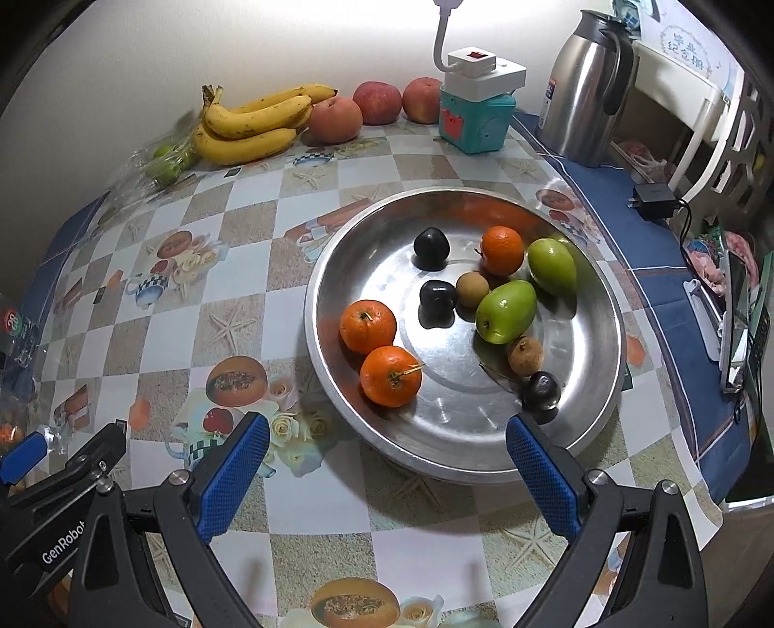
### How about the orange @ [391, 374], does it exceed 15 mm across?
Yep.

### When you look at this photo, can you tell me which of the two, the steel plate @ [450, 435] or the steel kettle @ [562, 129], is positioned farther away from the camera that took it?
The steel kettle.

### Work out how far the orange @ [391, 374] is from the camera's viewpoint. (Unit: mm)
Approximately 164 mm.

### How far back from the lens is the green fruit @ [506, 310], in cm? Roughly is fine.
Approximately 18 cm.

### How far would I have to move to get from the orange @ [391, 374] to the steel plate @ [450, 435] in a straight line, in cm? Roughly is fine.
Approximately 6 cm.

